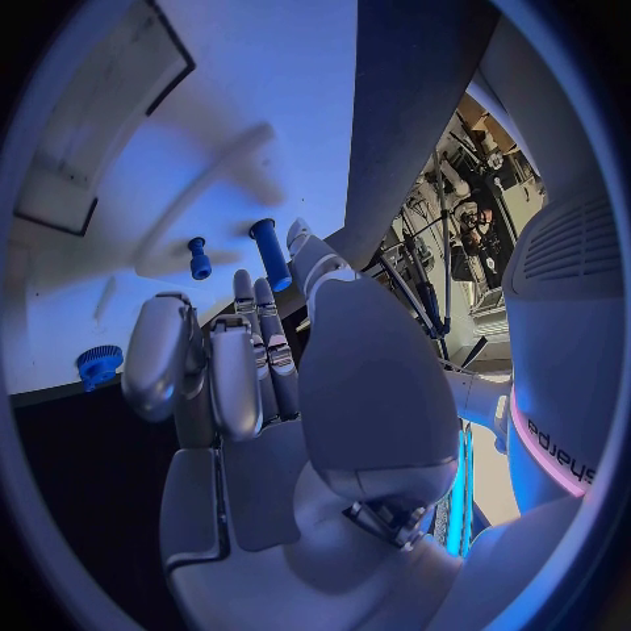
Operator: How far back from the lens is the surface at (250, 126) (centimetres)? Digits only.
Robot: 6.2
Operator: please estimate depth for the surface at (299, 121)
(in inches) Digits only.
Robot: 2.8
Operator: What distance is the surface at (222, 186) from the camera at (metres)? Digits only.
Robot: 0.080
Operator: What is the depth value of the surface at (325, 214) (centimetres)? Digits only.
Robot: 17.4
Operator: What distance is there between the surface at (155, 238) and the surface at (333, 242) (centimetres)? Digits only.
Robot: 22.5
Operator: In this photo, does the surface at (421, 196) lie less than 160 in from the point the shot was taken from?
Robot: yes
